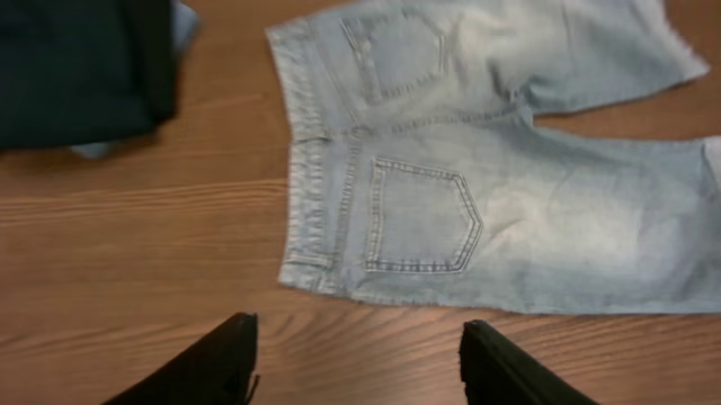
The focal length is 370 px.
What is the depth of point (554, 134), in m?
0.46
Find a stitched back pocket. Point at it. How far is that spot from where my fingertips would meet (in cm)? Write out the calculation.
Where the fingertips would meet: at (358, 332), depth ≈ 9.5 cm
Stitched back pocket: at (426, 224), depth ≈ 42.9 cm
Ahead = object depth − fingertip depth = 42.9 − 9.5 = 33.4 cm
Right of the fingertips ≈ 7.6 cm
Down from the fingertips ≈ -0.9 cm
Total distance = √(ahead² + right² + down²) = √(33.4² + 7.6² + (-0.9)²) = 34.3 cm
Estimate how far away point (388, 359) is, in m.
0.39
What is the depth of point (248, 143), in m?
0.46
